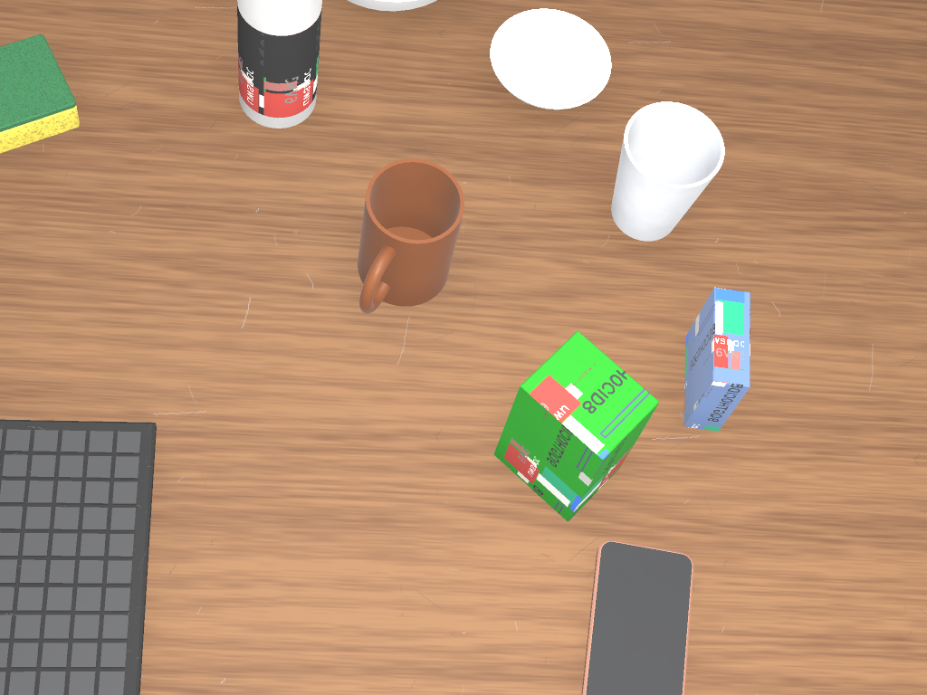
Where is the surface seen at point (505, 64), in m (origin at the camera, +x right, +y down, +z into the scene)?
(0.035, -0.237, 1.250)

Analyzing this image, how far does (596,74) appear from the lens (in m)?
1.252

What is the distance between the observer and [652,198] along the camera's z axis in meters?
1.130

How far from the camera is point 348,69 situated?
1238 mm

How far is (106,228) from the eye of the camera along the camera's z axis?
1145 mm

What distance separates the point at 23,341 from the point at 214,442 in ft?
0.530

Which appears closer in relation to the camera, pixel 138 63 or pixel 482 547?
pixel 482 547

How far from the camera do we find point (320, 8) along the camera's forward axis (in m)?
1.103

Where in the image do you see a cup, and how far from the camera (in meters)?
(667, 157), 1.188 meters

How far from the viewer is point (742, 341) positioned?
1.075 m

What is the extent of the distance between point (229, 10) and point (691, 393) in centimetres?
50.1

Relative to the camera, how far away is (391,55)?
1.249m

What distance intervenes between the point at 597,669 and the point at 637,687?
3.0cm

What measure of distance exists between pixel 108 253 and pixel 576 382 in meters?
0.384

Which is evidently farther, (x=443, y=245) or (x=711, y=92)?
(x=711, y=92)

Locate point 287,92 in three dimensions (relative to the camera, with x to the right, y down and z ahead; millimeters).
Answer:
(-137, -198, 1162)

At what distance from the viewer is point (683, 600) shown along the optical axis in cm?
106.3

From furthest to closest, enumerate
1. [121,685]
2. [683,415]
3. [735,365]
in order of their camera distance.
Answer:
[683,415] > [735,365] > [121,685]

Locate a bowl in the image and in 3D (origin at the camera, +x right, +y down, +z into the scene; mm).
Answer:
(550, 59), at (74, -244, 1263)
